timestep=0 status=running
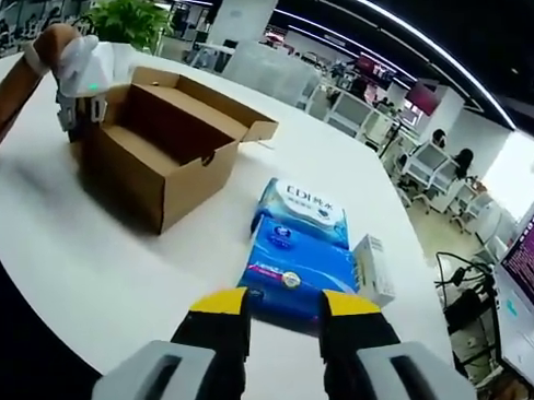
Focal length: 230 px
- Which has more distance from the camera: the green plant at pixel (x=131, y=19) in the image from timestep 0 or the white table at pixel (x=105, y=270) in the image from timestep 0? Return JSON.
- {"answer": "green plant"}
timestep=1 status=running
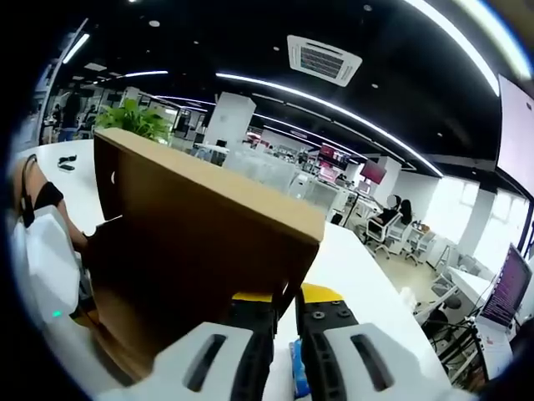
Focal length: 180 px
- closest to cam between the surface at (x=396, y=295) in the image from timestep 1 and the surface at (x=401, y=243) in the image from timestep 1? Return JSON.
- {"answer": "surface at (x=396, y=295) in the image from timestep 1"}
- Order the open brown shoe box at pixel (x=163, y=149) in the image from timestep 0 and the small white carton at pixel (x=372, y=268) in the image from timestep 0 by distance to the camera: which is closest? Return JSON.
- {"answer": "small white carton"}
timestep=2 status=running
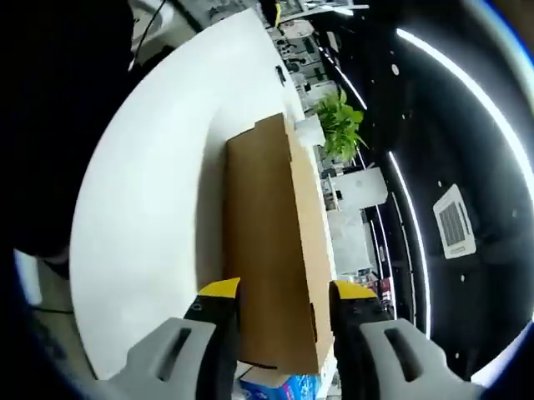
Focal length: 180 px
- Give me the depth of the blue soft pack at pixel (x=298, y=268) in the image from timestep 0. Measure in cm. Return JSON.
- {"answer_cm": 23.5}
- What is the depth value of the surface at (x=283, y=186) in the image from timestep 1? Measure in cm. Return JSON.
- {"answer_cm": 113.1}
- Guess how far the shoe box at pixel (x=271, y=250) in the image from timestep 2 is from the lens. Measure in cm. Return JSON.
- {"answer_cm": 15.7}
